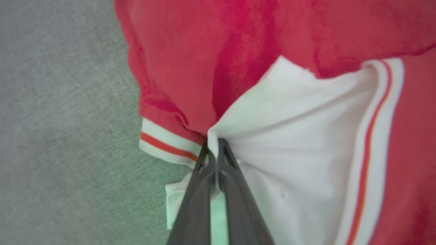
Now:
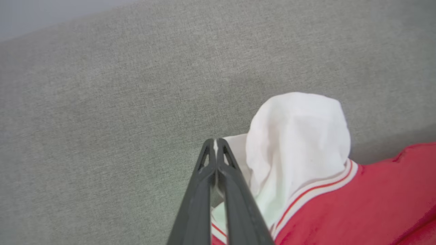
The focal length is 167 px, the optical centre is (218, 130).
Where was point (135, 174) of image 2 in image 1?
[79, 44]
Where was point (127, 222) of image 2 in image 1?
[86, 126]
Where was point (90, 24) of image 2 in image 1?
out of view
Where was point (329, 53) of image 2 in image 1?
out of view
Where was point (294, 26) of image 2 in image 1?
out of view
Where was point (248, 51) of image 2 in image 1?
out of view
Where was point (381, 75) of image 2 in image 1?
out of view
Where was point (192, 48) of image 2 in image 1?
out of view
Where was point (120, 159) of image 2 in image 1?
[54, 26]
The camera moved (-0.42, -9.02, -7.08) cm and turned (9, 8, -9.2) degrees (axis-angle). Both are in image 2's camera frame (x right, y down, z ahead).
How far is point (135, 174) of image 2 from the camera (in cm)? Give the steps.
Match in image 1: (79, 44)
Lens distortion: too large to triangulate
Estimated depth ≈ 15.7 cm
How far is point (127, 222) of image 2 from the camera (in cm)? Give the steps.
Match in image 1: (86, 126)
Lens distortion: too large to triangulate
Estimated depth ≈ 15.6 cm
